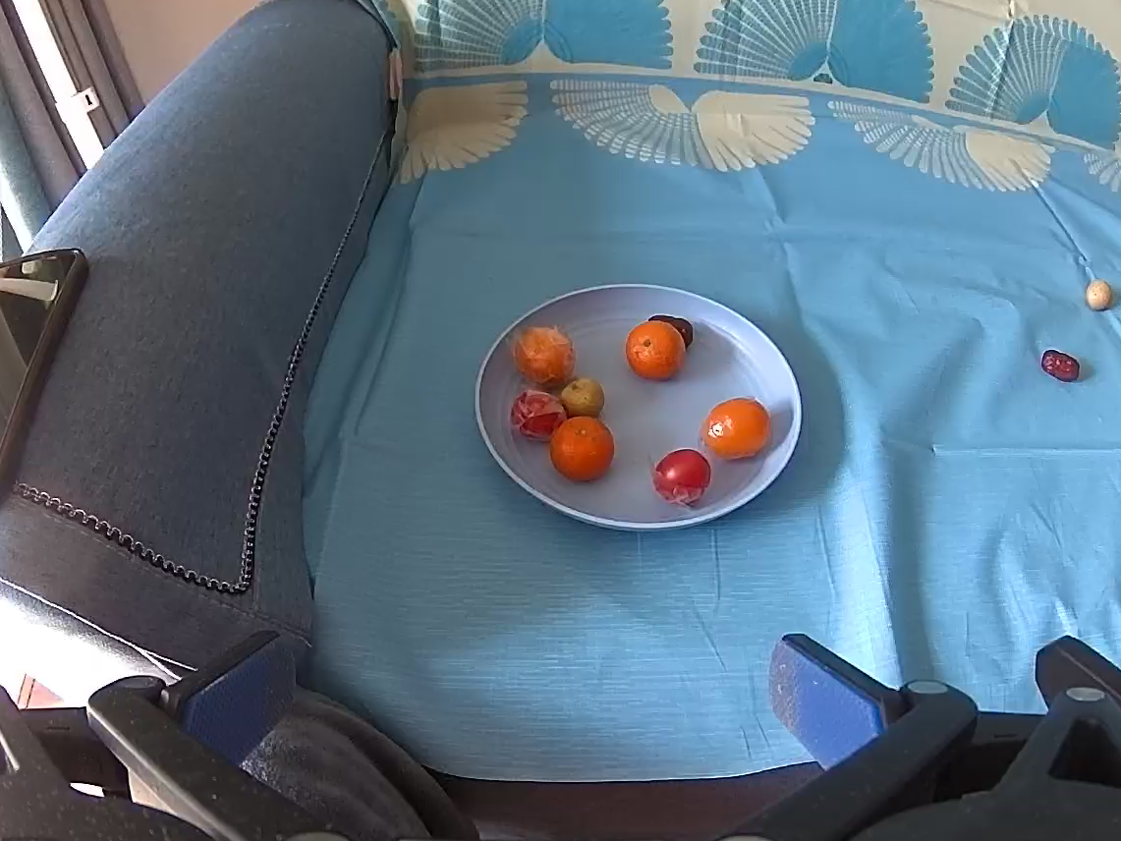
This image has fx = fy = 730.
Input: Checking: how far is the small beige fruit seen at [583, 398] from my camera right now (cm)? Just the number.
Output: 44.1
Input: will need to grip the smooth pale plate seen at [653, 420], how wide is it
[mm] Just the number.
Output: 198
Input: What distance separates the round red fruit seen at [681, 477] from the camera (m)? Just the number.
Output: 0.396
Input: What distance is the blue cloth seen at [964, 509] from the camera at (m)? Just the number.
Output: 0.396
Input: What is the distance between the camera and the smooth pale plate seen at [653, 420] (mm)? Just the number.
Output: 448
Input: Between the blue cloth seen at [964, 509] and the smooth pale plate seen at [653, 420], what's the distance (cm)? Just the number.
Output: 20.5
